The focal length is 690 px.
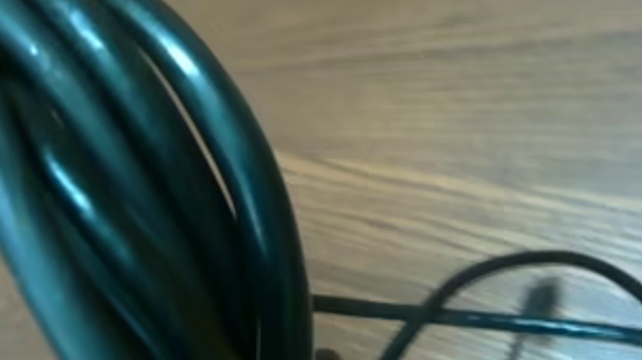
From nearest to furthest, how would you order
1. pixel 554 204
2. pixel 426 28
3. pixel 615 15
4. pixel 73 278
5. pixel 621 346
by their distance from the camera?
pixel 73 278 < pixel 621 346 < pixel 554 204 < pixel 615 15 < pixel 426 28

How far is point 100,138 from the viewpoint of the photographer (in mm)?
70

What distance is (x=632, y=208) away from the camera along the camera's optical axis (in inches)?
14.95

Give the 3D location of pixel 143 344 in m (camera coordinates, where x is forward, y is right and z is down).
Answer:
(0.067, -0.017, 0.016)

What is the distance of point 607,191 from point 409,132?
0.128m

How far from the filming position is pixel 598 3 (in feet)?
1.444

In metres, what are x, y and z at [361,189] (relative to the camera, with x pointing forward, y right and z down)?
(0.457, 0.026, 0.005)

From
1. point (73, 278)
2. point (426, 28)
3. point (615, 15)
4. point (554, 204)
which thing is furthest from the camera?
point (426, 28)

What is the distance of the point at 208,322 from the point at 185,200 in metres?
0.013

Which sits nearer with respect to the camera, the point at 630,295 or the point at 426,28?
the point at 630,295

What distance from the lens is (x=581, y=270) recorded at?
14.88 inches

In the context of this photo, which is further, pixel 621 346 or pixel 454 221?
pixel 454 221

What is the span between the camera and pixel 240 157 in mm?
76

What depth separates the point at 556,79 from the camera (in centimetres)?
43.0

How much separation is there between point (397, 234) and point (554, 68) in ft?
0.470

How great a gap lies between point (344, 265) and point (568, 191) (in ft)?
0.462

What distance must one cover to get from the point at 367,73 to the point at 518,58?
0.105 m

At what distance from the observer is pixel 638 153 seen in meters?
0.390

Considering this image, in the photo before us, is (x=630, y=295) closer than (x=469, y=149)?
Yes

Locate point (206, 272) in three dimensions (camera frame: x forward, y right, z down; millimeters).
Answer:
(77, -13, 10)

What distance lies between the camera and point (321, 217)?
461 millimetres

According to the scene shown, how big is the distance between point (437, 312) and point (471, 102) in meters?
0.138

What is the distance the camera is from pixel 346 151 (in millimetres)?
475
